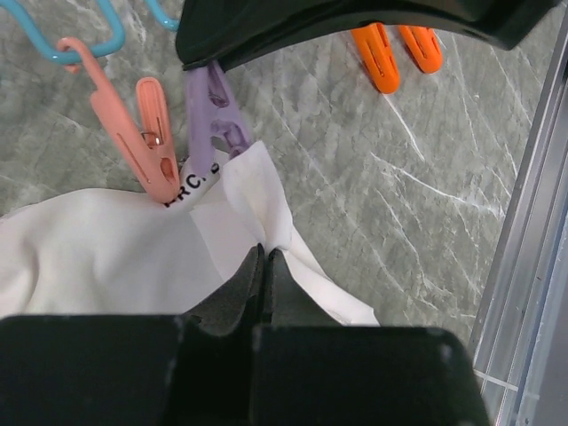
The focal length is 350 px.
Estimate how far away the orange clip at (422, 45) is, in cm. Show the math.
Actual span ≈ 2.1 cm
Opposite edges: (410, 51), (436, 39)
Span in the image = √((436 - 410)² + (51 - 39)²) = 29 px
Depth = focal length · actual span / span in the image = 350 · 2.1 / 29 = 25.3 cm
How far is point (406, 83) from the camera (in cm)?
25.4
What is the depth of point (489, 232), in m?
0.287
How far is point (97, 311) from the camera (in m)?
0.165
